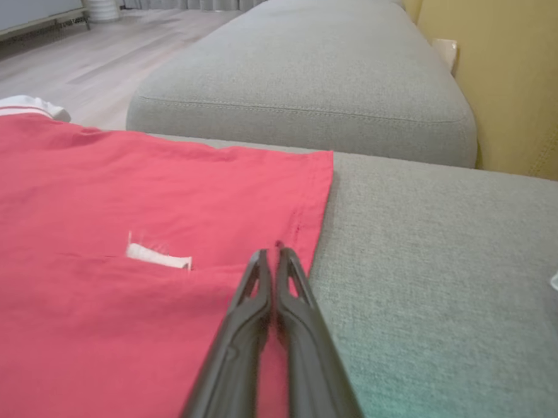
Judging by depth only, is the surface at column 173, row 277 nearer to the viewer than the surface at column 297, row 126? Yes.
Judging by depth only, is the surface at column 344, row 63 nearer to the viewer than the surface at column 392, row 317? No.
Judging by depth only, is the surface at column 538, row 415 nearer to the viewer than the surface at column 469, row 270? Yes.
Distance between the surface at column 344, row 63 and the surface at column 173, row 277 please 49.8 cm.
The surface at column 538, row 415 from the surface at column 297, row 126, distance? 40.0 cm.
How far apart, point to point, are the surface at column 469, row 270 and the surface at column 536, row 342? 4.2 cm.
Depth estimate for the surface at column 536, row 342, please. 12.9 cm.
